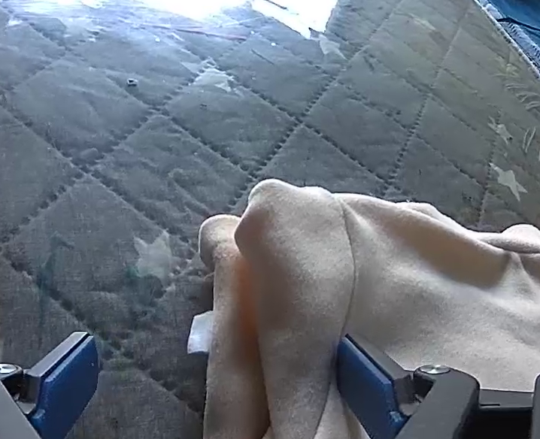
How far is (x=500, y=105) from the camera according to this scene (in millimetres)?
401

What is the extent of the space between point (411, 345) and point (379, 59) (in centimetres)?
23.7

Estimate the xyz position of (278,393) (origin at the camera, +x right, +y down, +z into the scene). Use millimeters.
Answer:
(3, 50, 156)

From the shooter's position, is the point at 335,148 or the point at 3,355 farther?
the point at 335,148

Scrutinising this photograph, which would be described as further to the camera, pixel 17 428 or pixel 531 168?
pixel 531 168

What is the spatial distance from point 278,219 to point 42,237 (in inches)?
3.46

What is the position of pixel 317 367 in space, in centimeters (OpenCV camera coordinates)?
(1.4, 4.3, 16.0)

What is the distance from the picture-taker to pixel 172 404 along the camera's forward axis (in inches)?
6.90

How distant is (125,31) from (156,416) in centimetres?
20.5

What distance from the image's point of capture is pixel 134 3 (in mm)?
304

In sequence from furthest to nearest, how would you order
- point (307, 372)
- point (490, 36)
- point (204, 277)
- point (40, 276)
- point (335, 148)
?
1. point (490, 36)
2. point (335, 148)
3. point (204, 277)
4. point (40, 276)
5. point (307, 372)

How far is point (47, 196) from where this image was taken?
0.205 metres

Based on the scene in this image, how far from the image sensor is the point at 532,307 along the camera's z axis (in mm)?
236

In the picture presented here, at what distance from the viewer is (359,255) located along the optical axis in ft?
0.627

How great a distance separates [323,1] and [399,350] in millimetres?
294

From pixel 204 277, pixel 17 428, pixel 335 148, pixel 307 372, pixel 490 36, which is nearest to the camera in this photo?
pixel 17 428

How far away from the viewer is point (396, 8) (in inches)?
17.22

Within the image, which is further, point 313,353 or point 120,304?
point 120,304

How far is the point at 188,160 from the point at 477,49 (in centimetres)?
33.0

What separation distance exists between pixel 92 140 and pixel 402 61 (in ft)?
0.790

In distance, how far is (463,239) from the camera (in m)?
0.232

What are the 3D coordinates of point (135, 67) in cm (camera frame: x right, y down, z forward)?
(-6.7, -7.7, 26.9)

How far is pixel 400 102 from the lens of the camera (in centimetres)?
34.2
